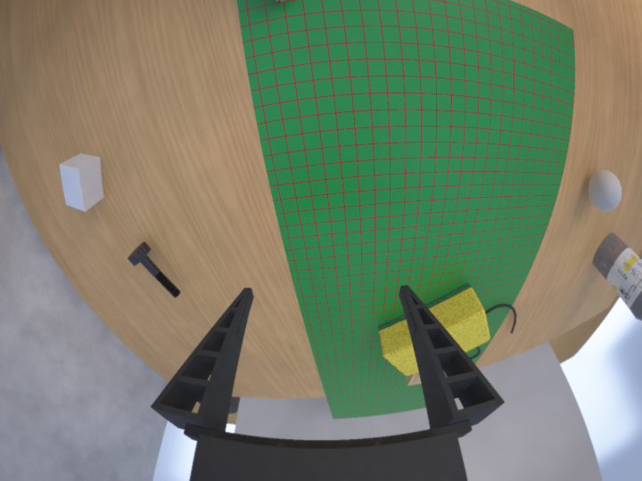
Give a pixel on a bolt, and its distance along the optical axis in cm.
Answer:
(152, 267), 19.8 cm

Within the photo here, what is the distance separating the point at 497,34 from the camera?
0.324 feet

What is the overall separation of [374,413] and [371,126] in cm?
56.7

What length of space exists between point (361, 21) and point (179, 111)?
13.1 centimetres

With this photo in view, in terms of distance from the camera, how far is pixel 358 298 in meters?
0.234

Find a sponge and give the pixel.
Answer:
(454, 317)

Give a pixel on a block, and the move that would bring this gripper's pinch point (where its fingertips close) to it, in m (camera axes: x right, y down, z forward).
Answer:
(82,181), offset (-0.196, -0.081, -0.024)

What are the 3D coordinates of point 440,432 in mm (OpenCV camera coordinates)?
(49, 78, 73)

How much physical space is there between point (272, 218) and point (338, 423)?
67.2 centimetres

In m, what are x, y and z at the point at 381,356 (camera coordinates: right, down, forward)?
(0.079, 0.154, 0.301)

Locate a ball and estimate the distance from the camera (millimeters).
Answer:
[597,191], 133 millimeters

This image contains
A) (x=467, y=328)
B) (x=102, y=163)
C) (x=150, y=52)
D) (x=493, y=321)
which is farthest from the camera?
(x=493, y=321)

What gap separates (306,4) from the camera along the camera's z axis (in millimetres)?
101

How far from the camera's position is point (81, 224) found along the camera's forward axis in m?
0.187

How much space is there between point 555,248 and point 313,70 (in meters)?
0.305

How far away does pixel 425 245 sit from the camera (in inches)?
7.81

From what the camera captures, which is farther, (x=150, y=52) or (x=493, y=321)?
(x=493, y=321)

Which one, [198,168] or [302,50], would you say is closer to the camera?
[302,50]

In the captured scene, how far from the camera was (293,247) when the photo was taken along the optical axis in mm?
200

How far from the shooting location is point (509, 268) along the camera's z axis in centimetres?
21.5

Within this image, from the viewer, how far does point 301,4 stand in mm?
101
